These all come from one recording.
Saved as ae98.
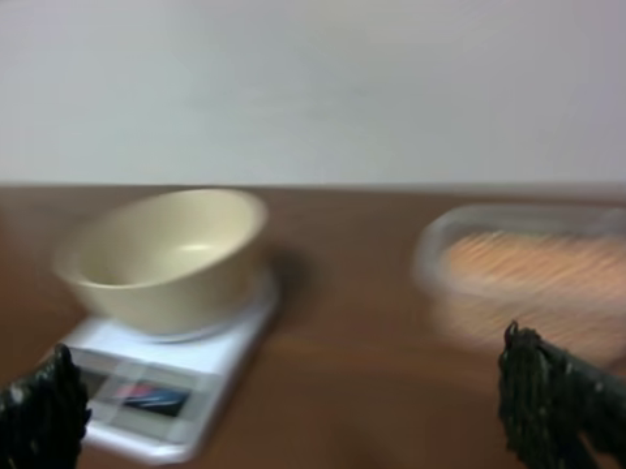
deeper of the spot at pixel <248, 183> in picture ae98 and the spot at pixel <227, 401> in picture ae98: The spot at pixel <248, 183> in picture ae98
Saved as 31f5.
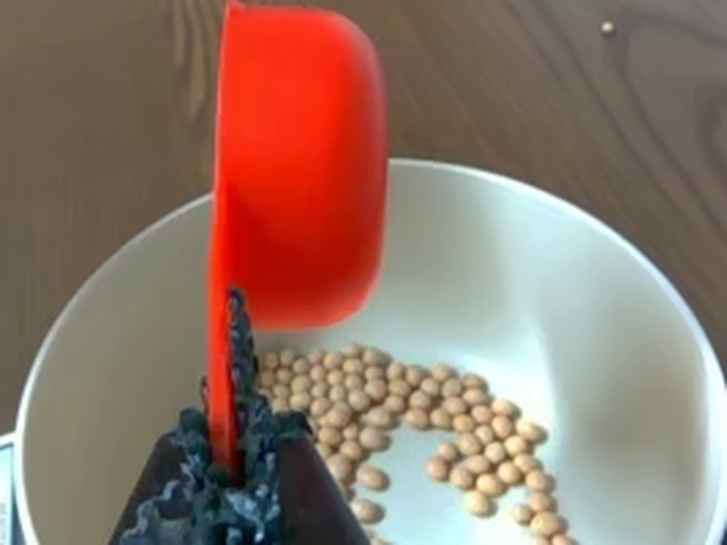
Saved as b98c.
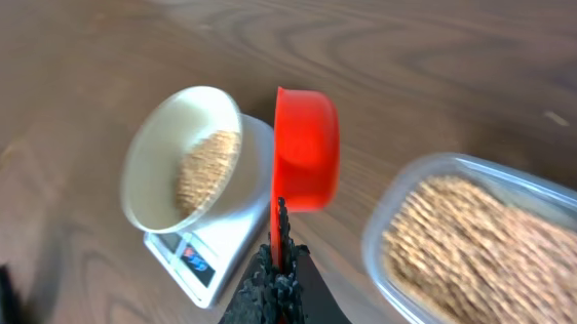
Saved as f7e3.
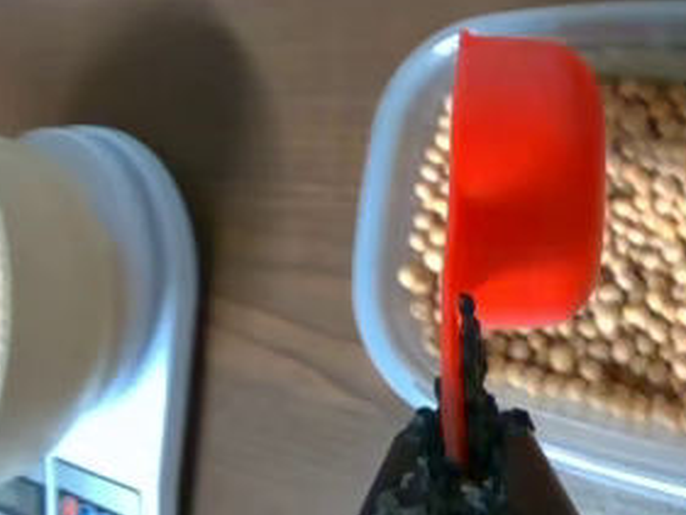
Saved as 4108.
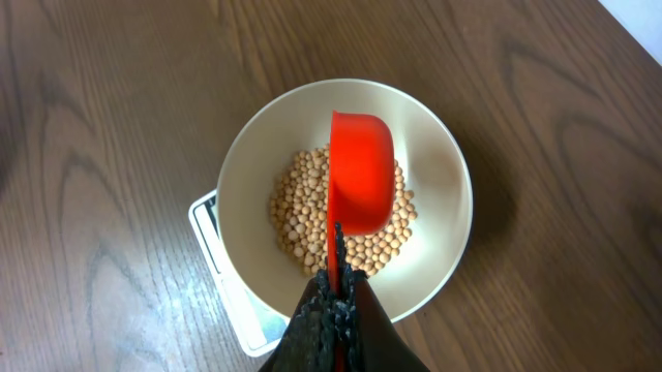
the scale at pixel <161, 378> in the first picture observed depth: 32 centimeters
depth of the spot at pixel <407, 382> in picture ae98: 32 centimeters
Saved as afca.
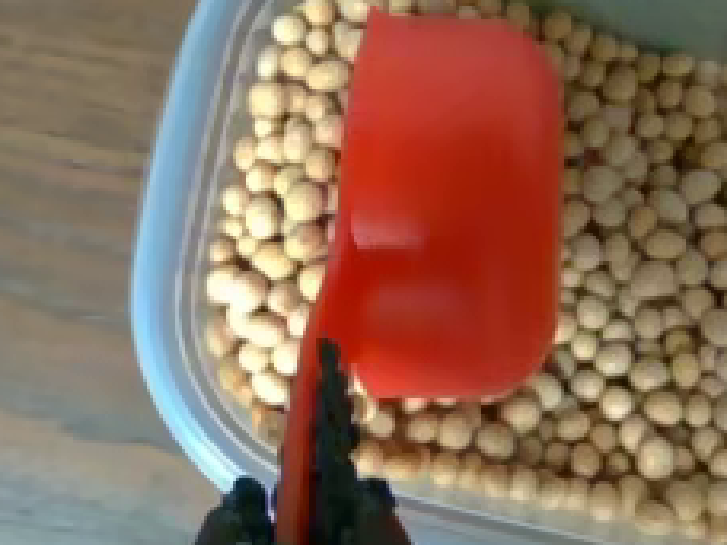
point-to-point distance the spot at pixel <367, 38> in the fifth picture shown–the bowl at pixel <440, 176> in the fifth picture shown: 20 centimeters
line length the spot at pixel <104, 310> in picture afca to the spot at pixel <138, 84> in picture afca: 5 centimeters
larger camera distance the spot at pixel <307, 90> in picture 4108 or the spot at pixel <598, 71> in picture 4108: The spot at pixel <598, 71> in picture 4108
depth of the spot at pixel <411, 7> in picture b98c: 40 centimeters
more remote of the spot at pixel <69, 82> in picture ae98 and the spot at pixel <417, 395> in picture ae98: The spot at pixel <69, 82> in picture ae98
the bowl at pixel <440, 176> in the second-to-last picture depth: 24 centimeters
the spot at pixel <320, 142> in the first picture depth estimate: 63 centimeters
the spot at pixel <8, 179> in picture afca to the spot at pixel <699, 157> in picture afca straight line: 15 centimeters
